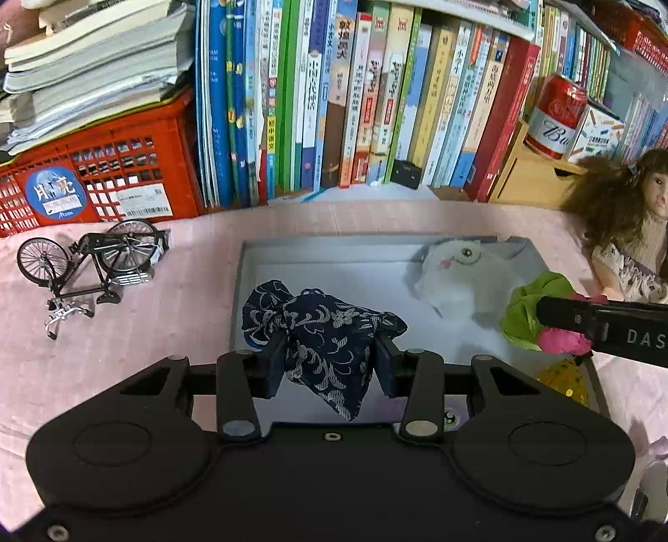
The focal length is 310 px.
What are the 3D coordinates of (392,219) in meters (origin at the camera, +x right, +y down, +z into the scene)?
(0.068, -0.049, 0.347)

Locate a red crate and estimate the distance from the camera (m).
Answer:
(96,183), 0.255 m

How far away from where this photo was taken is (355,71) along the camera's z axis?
271mm

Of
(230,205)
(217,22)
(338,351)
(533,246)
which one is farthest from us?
(230,205)

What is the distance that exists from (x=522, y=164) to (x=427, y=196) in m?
0.145

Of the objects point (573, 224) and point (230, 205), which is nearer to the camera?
point (230, 205)

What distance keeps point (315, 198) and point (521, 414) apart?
13.25 inches

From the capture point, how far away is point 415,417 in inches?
2.48

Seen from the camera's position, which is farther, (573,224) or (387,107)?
(573,224)

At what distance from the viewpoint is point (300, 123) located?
0.304 m

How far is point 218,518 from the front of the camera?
34 millimetres

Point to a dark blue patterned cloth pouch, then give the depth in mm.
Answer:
[322,329], 146 mm

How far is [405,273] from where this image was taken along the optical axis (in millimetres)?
284

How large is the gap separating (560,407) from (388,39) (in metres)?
0.321

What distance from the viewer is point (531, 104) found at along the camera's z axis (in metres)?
0.312

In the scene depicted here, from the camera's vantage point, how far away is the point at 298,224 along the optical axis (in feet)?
1.078

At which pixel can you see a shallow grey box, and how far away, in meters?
[267, 249], 0.268 meters

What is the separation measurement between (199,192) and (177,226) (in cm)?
4.3

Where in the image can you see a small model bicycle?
(88,262)

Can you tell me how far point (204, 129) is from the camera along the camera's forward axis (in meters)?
0.267

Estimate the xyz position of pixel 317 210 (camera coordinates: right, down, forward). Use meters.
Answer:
(-0.017, -0.058, 0.347)

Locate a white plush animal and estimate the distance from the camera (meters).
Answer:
(455, 279), 0.250 meters
